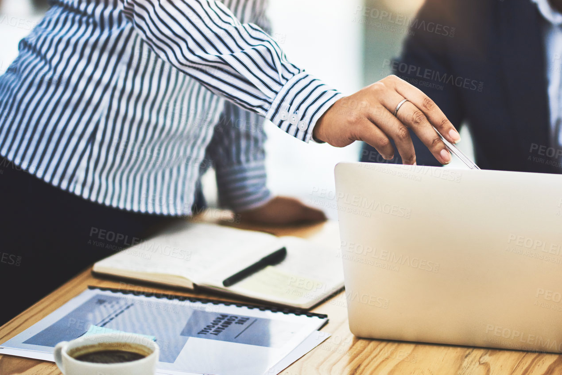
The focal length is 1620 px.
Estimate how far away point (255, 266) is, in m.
1.769
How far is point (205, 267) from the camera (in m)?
1.764
